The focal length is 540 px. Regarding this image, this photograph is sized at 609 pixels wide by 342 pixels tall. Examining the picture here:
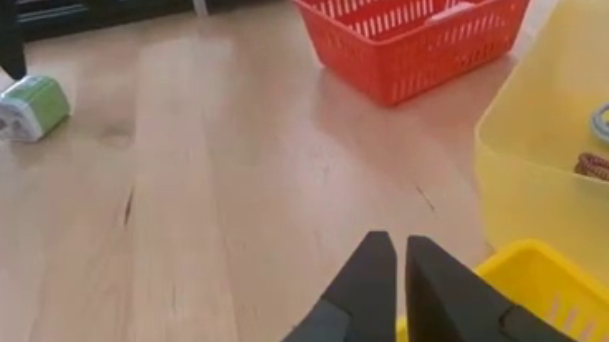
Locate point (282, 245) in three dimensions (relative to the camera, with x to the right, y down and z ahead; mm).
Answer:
(-11, 39, 290)

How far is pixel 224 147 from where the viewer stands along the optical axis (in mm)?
366

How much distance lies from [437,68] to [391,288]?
320 mm

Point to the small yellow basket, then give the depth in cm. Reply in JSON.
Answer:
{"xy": [583, 319], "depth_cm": 18.3}

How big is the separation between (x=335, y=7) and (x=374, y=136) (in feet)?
0.412

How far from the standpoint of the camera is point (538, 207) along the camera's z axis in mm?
228

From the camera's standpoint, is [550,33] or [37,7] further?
[37,7]

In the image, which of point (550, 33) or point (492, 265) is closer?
point (492, 265)

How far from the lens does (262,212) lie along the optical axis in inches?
12.29

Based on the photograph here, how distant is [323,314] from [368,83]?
1.033ft

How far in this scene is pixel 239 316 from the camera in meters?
0.258

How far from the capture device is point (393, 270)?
3.36 inches

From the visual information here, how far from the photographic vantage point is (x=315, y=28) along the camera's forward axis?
1.302 ft

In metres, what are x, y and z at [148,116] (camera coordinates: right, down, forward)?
(-0.112, -0.040, 0.412)

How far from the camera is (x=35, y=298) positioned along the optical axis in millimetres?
285

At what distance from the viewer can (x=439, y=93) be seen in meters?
0.384

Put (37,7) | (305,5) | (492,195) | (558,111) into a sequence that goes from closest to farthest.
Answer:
(492,195), (558,111), (305,5), (37,7)

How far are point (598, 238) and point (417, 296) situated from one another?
6.73 inches
